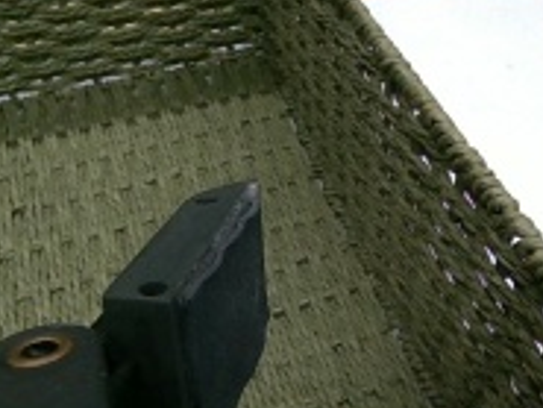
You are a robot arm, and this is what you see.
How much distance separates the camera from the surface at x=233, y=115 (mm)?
The surface at x=233, y=115 sits about 368 millimeters away.

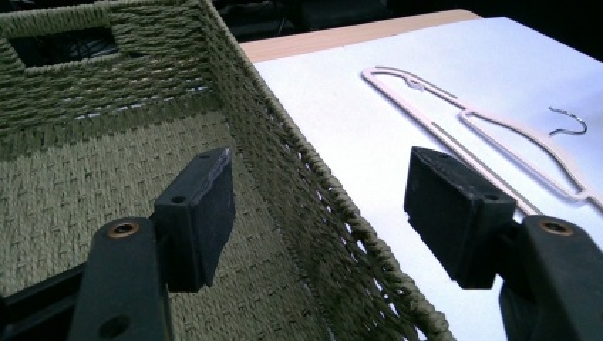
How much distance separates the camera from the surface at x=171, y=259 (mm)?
The surface at x=171, y=259 sits about 77 millimeters away.

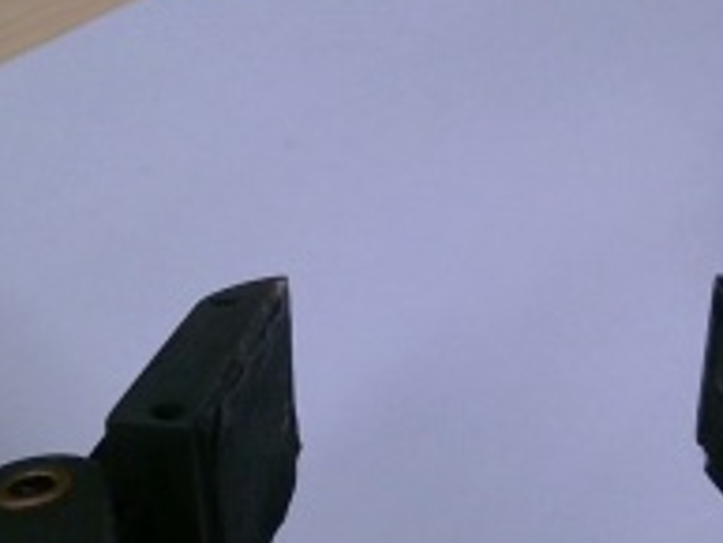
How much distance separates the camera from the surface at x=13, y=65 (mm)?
The surface at x=13, y=65 sits about 422 millimeters away.

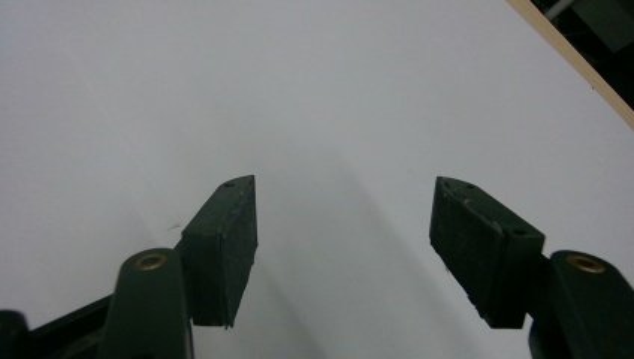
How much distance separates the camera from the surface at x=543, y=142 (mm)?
The surface at x=543, y=142 sits about 261 millimeters away.

